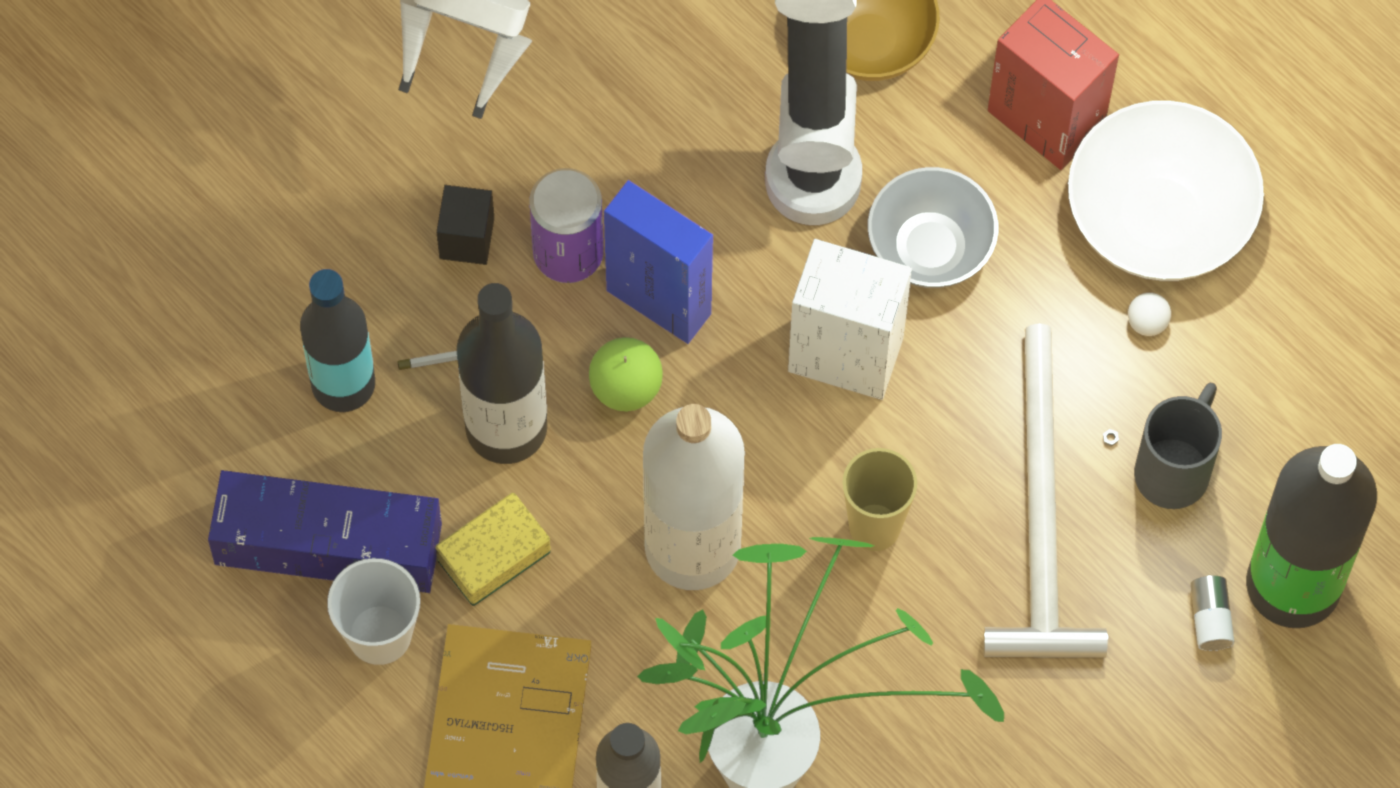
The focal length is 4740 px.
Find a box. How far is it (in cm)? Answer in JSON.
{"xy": [658, 262], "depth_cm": 426.8}
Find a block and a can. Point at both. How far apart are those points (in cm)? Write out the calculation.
Block: pixel (465, 224), depth ≈ 437.2 cm
Can: pixel (566, 225), depth ≈ 431.0 cm
Difference in the image plane ≈ 9.5 cm
Depth difference = 437.2 - 431.0 = 6.2 cm
Straight-line distance = √(difference in the image plane² + depth difference²) = √(9.5² + 6.2²) = 11.3 cm
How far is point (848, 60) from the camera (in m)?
4.50
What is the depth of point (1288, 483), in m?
4.08
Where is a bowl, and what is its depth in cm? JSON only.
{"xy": [889, 37], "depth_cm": 451.3}
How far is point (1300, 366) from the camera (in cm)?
439.4
